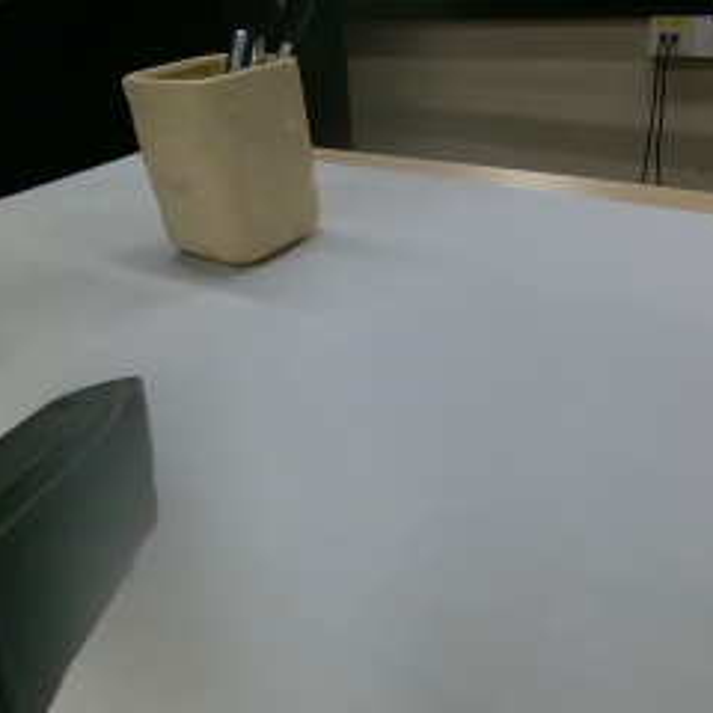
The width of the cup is 0.096 meters.
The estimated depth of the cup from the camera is 0.347 meters.
